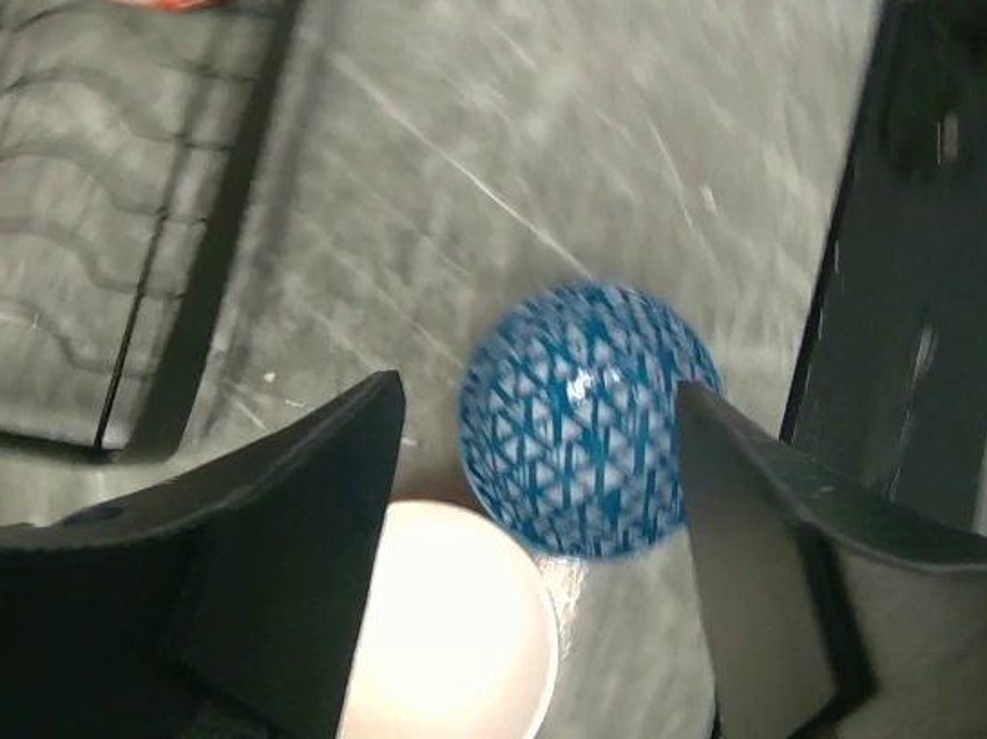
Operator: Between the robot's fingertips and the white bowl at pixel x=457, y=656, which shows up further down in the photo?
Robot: The white bowl at pixel x=457, y=656 is further down in the photo.
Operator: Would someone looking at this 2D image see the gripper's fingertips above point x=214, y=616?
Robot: Yes.
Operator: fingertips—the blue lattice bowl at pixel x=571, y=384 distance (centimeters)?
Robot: The blue lattice bowl at pixel x=571, y=384 is located 11.6cm from the end effector's fingertips.
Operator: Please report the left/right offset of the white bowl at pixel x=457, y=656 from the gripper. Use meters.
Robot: In the left-right direction, the white bowl at pixel x=457, y=656 is displaced from the claw by 0.042m to the left.
